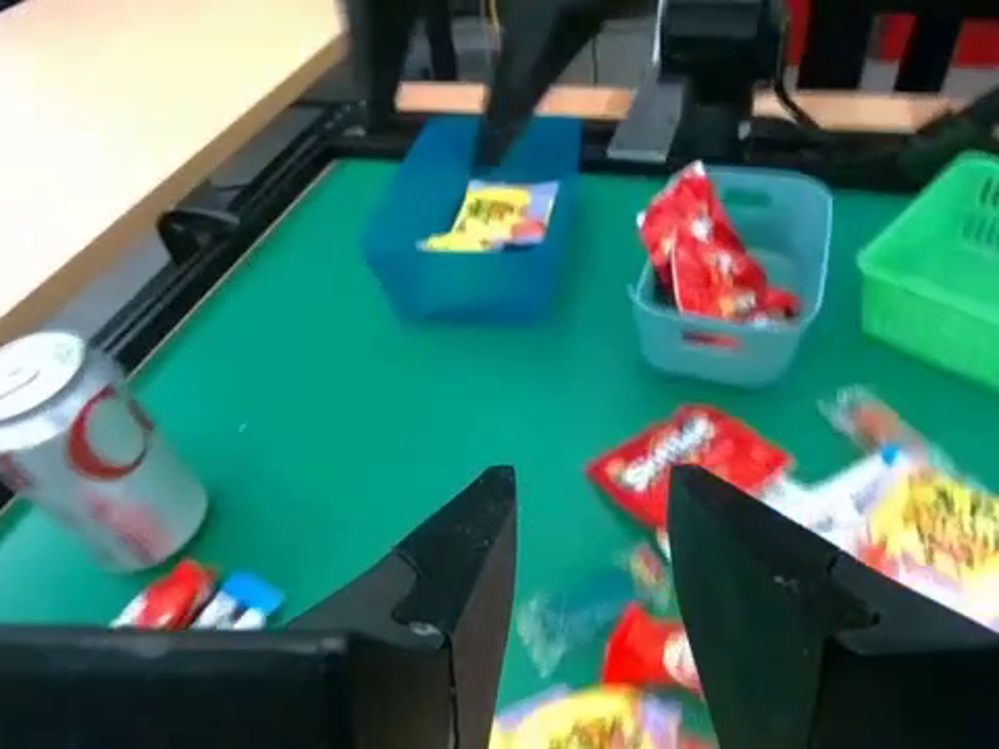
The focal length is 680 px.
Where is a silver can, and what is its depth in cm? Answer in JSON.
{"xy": [53, 423], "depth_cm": 28.6}
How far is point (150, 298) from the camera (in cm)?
50.7
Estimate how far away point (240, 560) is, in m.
0.357
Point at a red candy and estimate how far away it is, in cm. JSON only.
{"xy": [710, 440], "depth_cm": 36.3}
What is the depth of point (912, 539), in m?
0.290
